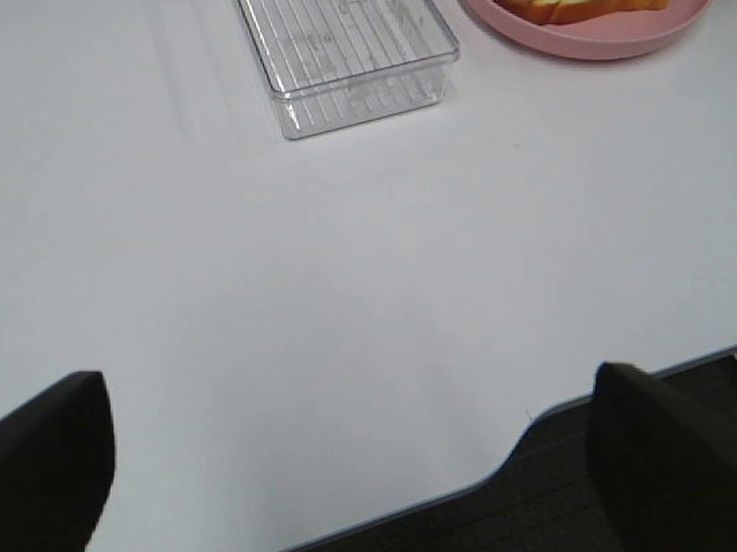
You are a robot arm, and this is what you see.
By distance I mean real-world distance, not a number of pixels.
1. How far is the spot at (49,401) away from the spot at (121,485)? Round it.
about 27 centimeters
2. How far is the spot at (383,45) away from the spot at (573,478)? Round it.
about 82 centimeters
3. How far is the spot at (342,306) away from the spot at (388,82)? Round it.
about 16 centimeters
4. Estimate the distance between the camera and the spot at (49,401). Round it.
about 10 centimeters
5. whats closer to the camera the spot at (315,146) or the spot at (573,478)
the spot at (315,146)
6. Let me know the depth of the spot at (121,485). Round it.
about 34 centimeters
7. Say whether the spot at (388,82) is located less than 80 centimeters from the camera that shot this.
yes
